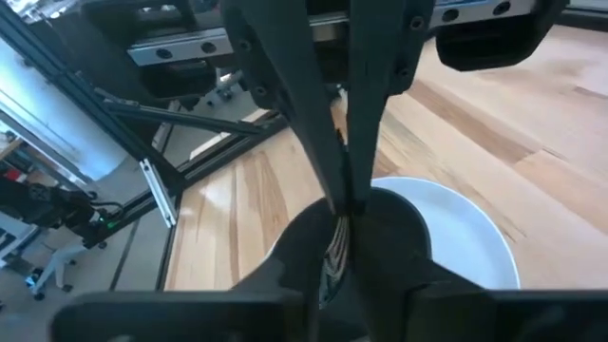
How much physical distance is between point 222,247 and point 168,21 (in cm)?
40.2

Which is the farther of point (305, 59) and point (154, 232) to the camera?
point (154, 232)

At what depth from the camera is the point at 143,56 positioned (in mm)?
131

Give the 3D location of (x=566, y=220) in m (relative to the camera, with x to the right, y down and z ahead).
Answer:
(0.229, 0.042, 0.268)

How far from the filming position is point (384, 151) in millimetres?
454

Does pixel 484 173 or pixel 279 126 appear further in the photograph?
pixel 279 126

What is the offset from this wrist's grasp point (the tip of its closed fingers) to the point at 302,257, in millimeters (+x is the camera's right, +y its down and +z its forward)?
(-11, 1, -37)

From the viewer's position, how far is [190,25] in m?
0.130

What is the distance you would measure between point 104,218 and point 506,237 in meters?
0.804

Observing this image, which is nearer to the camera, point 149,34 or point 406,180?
point 149,34

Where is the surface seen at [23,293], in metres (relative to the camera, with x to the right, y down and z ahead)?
(-2.488, 1.058, 2.710)

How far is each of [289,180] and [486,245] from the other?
31.5cm

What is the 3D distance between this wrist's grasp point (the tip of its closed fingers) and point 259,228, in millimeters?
374

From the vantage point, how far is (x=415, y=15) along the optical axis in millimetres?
103

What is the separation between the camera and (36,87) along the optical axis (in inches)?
126.28

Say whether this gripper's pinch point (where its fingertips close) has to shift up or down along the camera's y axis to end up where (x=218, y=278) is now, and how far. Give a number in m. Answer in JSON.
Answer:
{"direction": "down", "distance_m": 0.130}

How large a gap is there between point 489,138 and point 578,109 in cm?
9.0

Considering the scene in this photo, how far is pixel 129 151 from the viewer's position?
619mm

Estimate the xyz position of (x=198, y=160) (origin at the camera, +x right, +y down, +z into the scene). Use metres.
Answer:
(-0.250, -0.031, 0.724)

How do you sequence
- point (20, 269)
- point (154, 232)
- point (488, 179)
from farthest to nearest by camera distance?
point (20, 269) → point (154, 232) → point (488, 179)

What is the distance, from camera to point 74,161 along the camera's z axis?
3541 mm

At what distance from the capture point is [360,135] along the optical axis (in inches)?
3.90

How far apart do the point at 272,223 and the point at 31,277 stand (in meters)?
3.214

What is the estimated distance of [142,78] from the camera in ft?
0.451

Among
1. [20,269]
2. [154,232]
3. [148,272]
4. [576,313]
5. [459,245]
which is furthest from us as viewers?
[20,269]

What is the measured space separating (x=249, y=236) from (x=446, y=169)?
0.290 metres

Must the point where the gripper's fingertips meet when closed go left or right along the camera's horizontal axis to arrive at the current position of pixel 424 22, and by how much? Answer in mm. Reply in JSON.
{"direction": "right", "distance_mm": 30}
